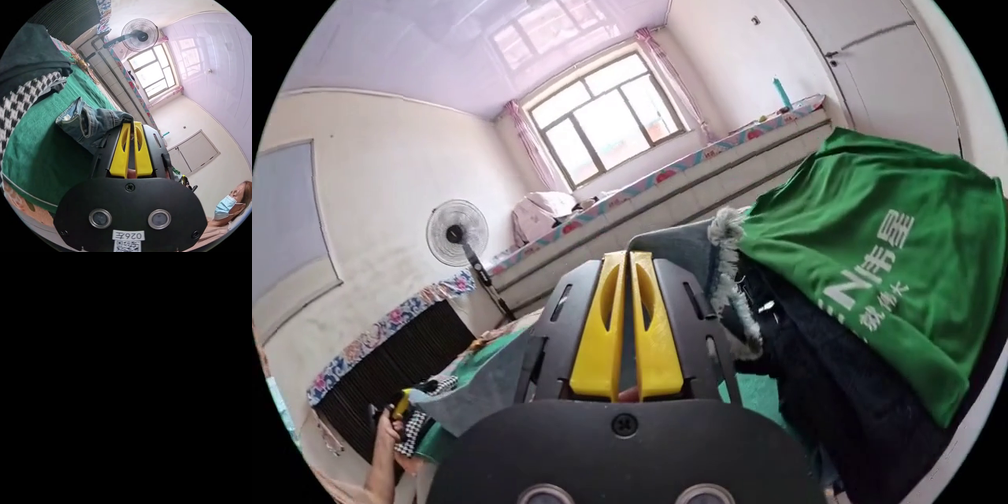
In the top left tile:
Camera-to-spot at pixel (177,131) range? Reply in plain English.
Roughly 2.84m.
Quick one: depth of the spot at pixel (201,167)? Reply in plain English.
Roughly 1.67m from the viewpoint.
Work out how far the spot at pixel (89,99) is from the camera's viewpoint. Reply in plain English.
0.46m or so.
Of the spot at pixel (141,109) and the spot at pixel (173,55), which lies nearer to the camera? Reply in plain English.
The spot at pixel (141,109).
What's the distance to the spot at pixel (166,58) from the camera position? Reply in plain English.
It's 2.60m away.
